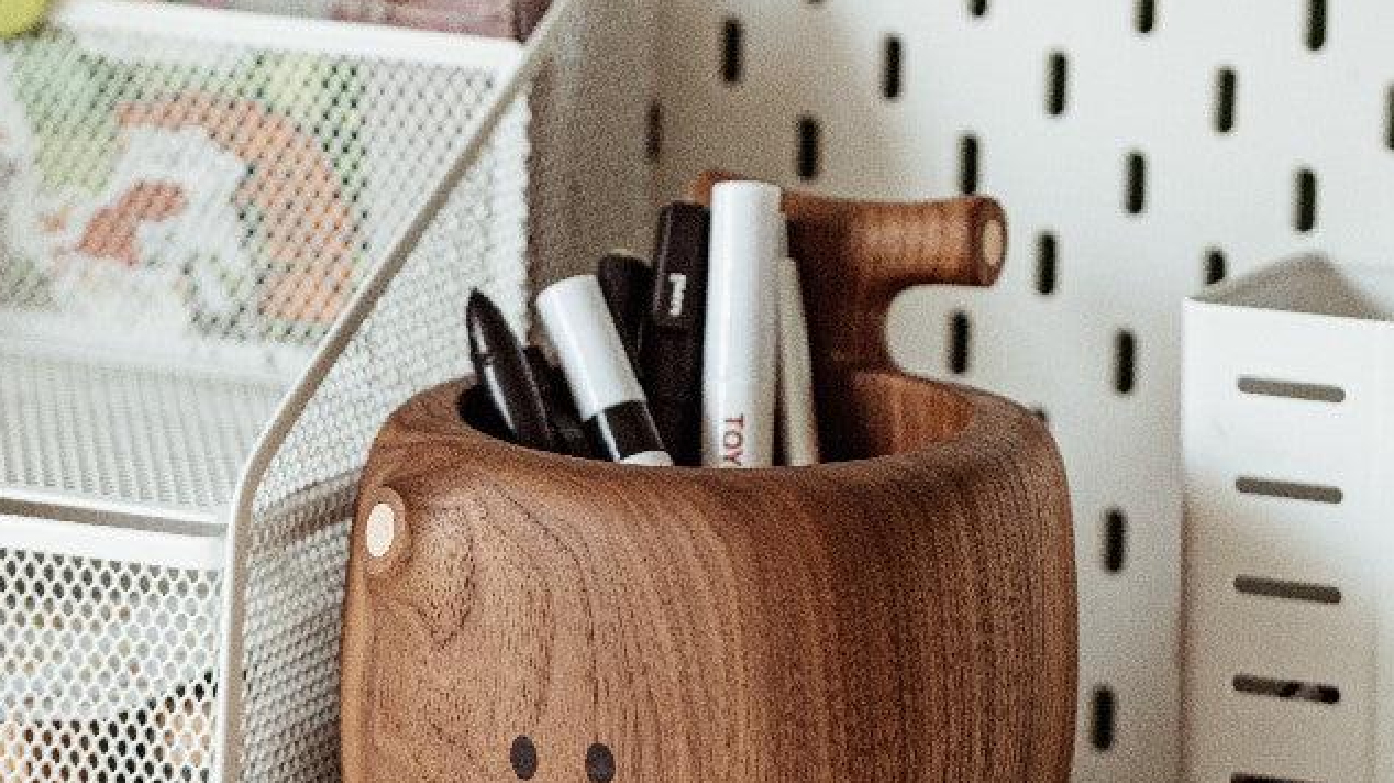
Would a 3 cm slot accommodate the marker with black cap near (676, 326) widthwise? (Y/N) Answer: Y.
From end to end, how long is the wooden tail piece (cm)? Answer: 6.7
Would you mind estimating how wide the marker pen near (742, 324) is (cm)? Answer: 1.5
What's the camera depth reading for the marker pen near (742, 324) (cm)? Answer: 104.3
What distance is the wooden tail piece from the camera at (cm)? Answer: 107.0
